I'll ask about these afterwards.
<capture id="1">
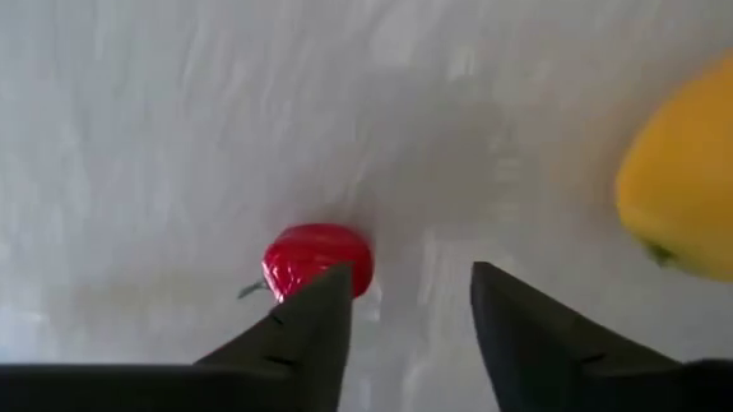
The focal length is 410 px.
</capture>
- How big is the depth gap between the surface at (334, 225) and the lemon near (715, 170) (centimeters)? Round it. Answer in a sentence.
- Depth-wise, the surface at (334, 225) exceeds the lemon near (715, 170) by 5 cm.
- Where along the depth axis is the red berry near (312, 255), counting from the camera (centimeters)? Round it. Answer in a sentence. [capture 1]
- From the look of it, the red berry near (312, 255) is 14 cm from the camera.
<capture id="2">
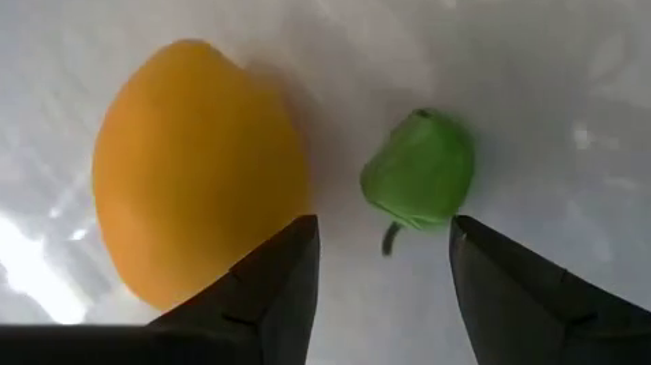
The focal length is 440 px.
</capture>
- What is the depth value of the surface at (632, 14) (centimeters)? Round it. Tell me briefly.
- The depth of the surface at (632, 14) is 11 cm.
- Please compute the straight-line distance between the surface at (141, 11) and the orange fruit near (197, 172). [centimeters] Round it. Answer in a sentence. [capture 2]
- A string stretched from the surface at (141, 11) to the orange fruit near (197, 172) would measure 8 cm.
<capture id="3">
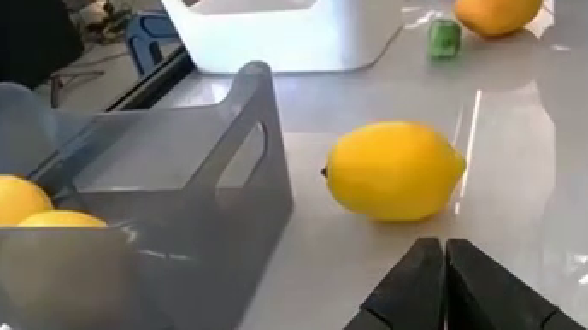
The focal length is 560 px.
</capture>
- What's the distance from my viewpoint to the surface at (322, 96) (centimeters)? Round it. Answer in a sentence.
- The surface at (322, 96) appears at a camera distance of 44 cm.
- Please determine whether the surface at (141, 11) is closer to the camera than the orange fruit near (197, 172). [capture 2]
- No
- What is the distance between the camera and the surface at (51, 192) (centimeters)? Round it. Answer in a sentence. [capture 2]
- The distance from the camera to the surface at (51, 192) is 19 cm.
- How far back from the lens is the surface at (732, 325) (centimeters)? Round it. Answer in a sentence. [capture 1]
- The z-distance from the camera to the surface at (732, 325) is 16 cm.
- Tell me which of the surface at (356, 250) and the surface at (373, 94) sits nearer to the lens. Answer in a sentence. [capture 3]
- Depth-wise, of the surface at (356, 250) and the surface at (373, 94), the nearer is the surface at (356, 250).
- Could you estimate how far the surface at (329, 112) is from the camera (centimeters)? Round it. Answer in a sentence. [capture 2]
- In camera coordinates, the surface at (329, 112) has a depth of 14 cm.
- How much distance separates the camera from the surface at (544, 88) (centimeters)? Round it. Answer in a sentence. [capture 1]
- Seen from the camera, the surface at (544, 88) lies at a depth of 14 cm.
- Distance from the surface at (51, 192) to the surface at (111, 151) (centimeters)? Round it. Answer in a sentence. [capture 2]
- The 3D distance between the surface at (111, 151) and the surface at (51, 192) comes to 10 cm.
